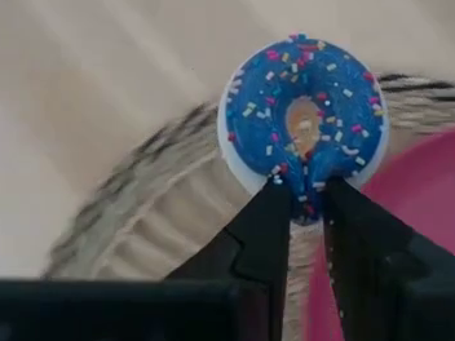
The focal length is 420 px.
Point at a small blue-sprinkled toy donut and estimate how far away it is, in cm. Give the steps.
Pixel: (303, 116)
Edges: (242, 64), (361, 183)
Apparent size = √((361 - 242)² + (183 - 64)²) = 168 px
Actual size ≈ 4.3 cm
Distance from the camera = focal length × actual size / apparent size = 420 × 4.3 / 168 = 10.8 cm
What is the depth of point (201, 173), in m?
0.227
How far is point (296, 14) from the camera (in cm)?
22.8
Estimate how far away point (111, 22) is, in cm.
23.2
